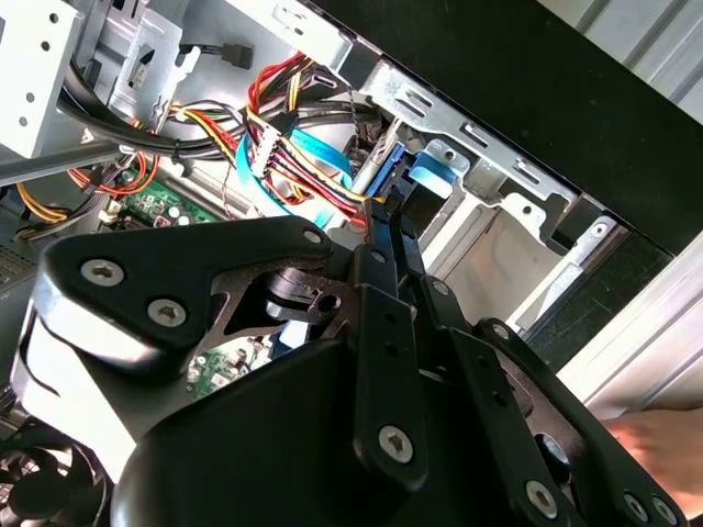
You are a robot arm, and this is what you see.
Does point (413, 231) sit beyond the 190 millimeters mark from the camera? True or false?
false
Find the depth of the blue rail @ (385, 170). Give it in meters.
About 0.172 meters.
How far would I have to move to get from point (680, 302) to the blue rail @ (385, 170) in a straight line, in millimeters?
The distance is about 305 millimeters.
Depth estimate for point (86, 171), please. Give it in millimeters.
287 millimeters.
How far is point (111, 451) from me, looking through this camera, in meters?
0.066 meters, roughly.
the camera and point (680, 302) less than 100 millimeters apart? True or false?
false
